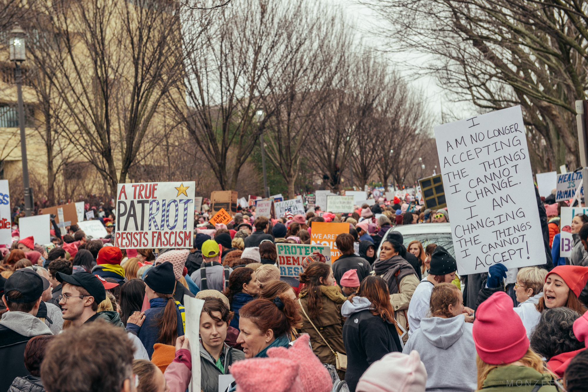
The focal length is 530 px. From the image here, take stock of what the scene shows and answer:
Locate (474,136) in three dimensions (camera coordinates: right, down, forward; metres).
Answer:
(1.82, -0.60, 5.34)

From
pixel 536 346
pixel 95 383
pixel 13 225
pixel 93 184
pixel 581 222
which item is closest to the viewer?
pixel 95 383

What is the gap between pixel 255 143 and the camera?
21.5 meters

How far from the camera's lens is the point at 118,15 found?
49.2 feet

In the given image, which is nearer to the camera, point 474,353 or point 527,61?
point 474,353

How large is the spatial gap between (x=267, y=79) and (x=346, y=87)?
399 inches

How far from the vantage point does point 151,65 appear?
1492cm

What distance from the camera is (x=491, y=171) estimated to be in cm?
522

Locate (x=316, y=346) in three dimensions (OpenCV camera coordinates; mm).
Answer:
(196, 1297, 4562)

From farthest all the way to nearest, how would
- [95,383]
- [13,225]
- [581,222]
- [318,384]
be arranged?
[13,225]
[581,222]
[318,384]
[95,383]

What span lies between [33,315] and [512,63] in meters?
16.8

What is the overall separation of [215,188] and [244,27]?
79.2 feet

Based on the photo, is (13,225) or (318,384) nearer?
(318,384)

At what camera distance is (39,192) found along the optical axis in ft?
105

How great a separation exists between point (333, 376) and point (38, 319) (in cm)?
220

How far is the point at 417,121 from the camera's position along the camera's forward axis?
4509cm

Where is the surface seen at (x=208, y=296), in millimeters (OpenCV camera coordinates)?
(-703, 824, 4328)

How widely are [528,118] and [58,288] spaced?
113 ft

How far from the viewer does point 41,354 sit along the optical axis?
3189 millimetres

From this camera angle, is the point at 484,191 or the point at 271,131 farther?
the point at 271,131

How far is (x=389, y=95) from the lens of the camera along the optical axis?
37.1 meters

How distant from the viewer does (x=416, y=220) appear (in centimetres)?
1321

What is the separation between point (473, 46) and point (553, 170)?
21.9 meters
